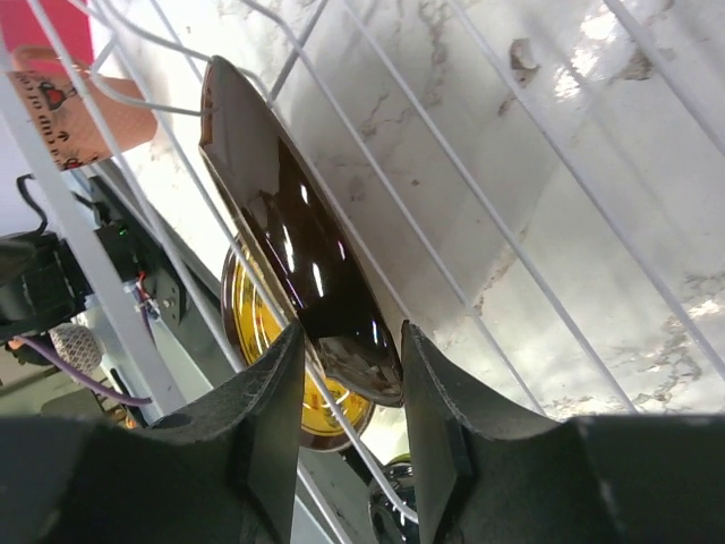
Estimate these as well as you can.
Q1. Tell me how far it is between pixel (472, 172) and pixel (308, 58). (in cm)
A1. 10.3

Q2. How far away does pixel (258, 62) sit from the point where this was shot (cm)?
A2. 24.2

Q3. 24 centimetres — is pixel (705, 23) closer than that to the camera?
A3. Yes.

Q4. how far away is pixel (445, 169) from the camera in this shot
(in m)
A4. 0.184

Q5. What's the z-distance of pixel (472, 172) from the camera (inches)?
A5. 6.9

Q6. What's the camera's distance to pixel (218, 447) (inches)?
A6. 2.2

